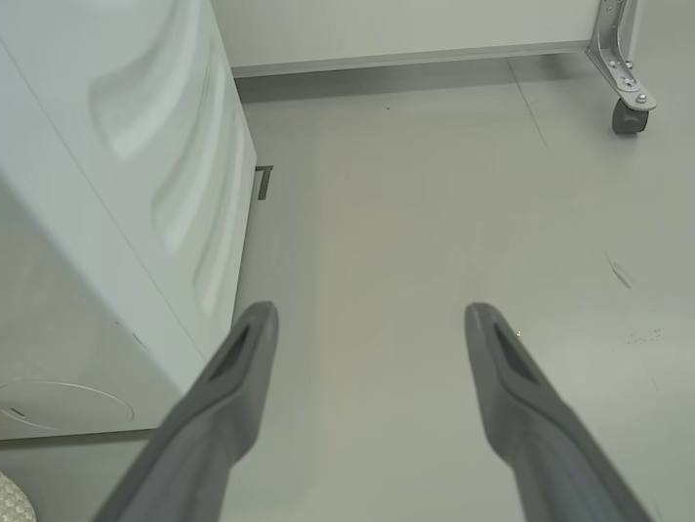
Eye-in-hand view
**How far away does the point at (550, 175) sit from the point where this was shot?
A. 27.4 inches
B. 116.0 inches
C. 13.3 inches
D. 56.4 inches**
A.

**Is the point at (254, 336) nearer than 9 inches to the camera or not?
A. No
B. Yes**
B.

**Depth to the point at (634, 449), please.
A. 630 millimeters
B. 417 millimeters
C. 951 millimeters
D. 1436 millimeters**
B.

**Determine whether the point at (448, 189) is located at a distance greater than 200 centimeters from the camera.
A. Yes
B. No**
B.

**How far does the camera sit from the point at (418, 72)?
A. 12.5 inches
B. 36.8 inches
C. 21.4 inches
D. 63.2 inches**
B.

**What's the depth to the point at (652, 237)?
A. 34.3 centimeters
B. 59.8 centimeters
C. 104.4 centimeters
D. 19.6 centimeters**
B.

